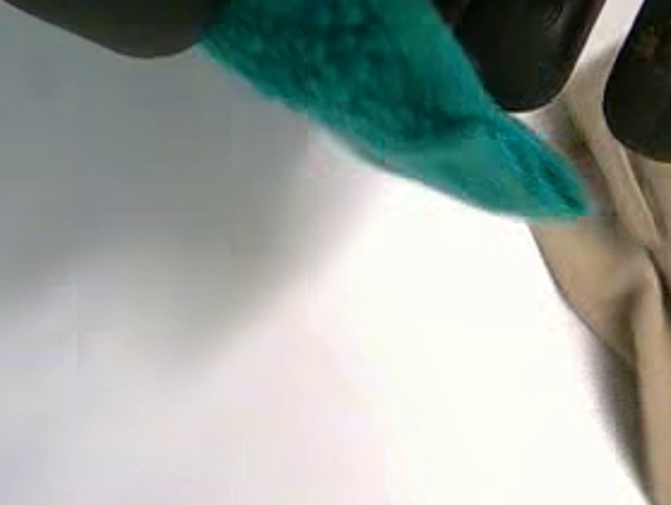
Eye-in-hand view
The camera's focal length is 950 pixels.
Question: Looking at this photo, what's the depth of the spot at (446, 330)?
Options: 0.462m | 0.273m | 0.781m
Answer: 0.273m

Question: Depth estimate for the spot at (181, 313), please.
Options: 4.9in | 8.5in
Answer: 8.5in

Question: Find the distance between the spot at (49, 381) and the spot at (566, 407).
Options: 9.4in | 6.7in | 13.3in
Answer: 6.7in

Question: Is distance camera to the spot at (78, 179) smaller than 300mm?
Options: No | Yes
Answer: Yes

